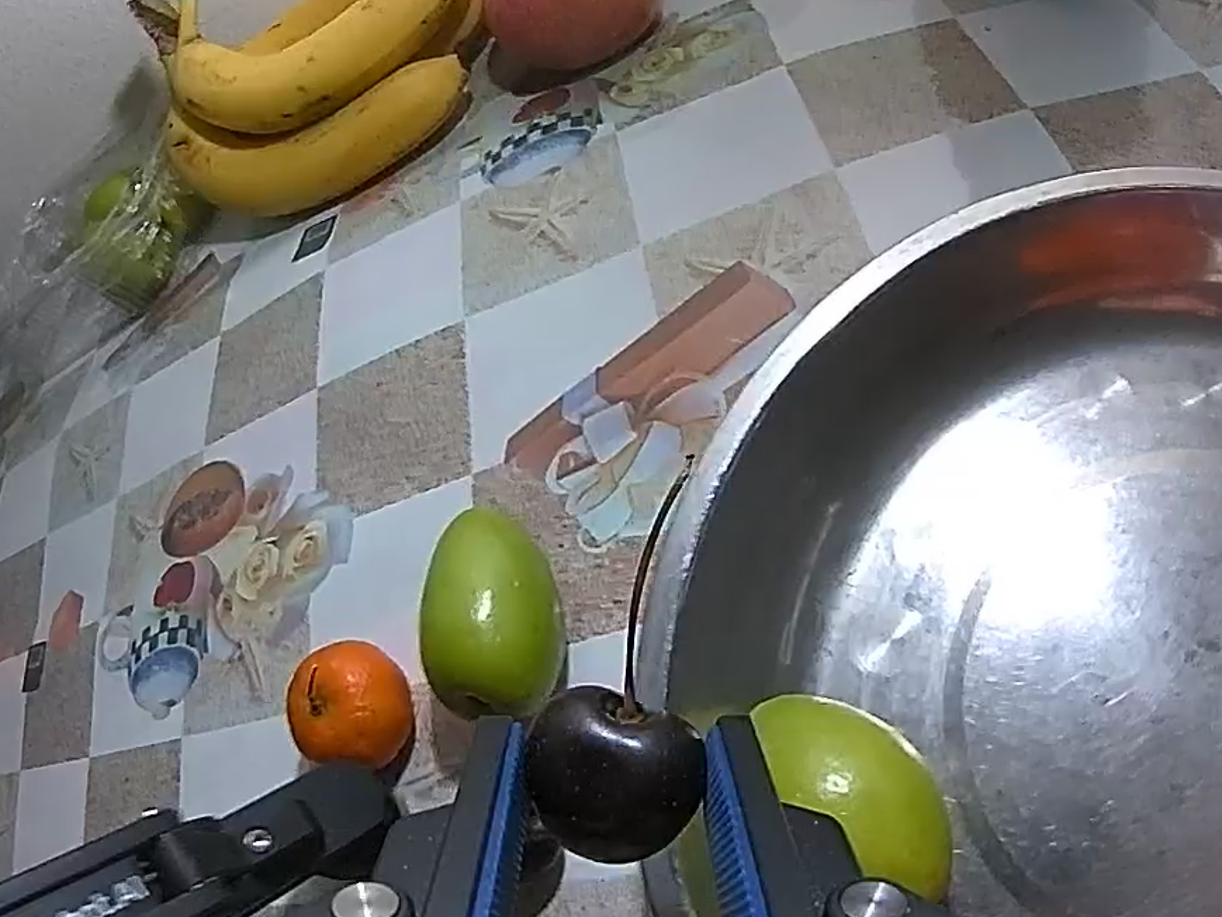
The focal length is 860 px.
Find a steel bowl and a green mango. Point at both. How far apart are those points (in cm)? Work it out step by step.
Steel bowl: at (1018, 509), depth: about 18.4 cm
Green mango: at (495, 643), depth: about 19.7 cm
Gap in the image plane: about 12.5 cm
Depth gap = 19.7 - 18.4 = 1.3 cm
Straight-line distance = sqrt(gap in the image plane^2 + depth gap^2) = sqrt(12.5^2 + 1.3^2) = 12.6 cm
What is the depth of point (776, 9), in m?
0.29
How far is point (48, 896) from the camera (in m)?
0.10
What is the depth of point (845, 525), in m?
0.20
